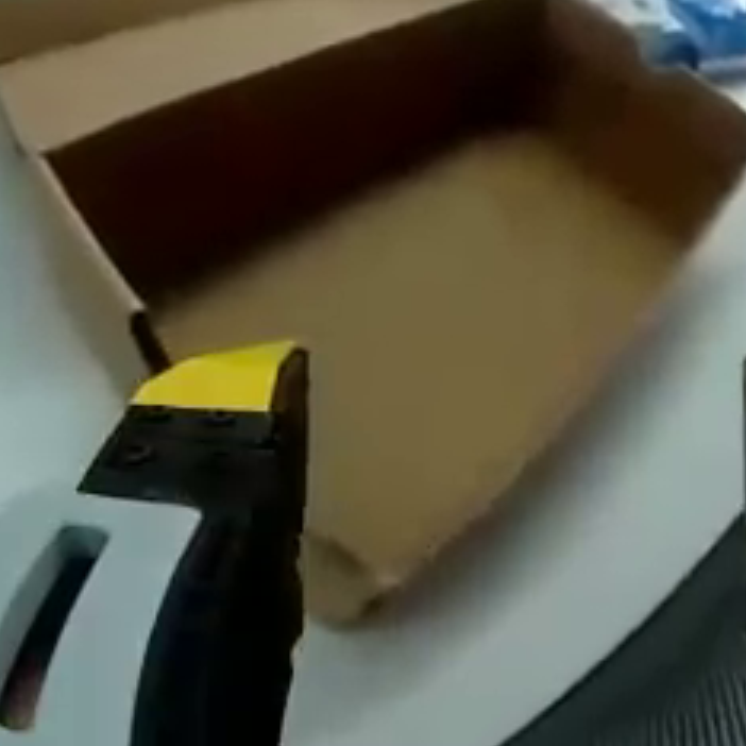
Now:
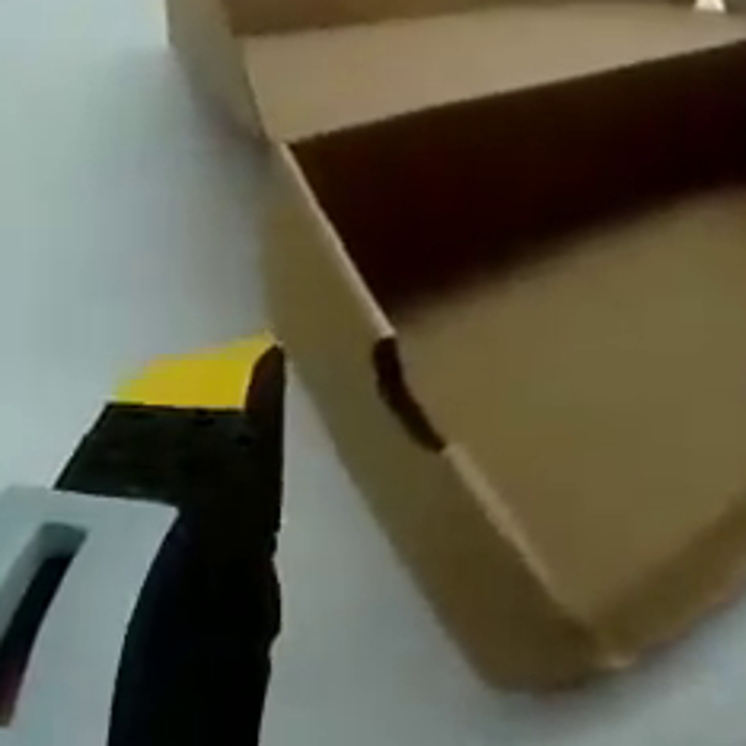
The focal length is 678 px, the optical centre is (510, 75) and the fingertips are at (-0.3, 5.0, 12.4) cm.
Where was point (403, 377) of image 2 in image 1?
[162, 347]
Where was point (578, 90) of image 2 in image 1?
[319, 66]
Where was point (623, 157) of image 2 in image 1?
[371, 123]
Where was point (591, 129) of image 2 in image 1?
[333, 100]
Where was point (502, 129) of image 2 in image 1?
[249, 112]
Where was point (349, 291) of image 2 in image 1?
[106, 279]
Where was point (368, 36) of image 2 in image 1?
[119, 43]
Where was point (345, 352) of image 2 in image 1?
[119, 335]
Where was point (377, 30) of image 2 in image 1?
[129, 36]
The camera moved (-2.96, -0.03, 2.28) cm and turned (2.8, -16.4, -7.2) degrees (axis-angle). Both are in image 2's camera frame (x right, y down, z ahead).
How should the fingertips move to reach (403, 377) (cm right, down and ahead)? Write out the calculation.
Same point in image 1: (162, 347)
Lens distortion: too large to triangulate
Depth ~ 13.9 cm
Right of the camera ~ -2.4 cm
Down from the camera ~ 6.8 cm
Offset = (right, down, depth) - fingertips = (-2.4, 6.8, 13.9) - (-0.3, 5.0, 12.4) = (-2.1, 1.8, 1.5) cm
Between the fingers? maybe
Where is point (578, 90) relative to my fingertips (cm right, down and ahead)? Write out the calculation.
Same point in image 1: (319, 66)
Lens distortion: too large to triangulate
Depth ~ 24.8 cm
Right of the camera = (x - centre x) * depth / focal length = (578 - 510) * 24.8 / 678 = 2.5 cm
Down from the camera = (y - centre y) * depth / focal length = (90 - 75) * 24.8 / 678 = 0.5 cm
Offset = (right, down, depth) - fingertips = (2.5, 0.5, 24.8) - (-0.3, 5.0, 12.4) = (2.8, -4.5, 12.4) cm
Between the fingers? no
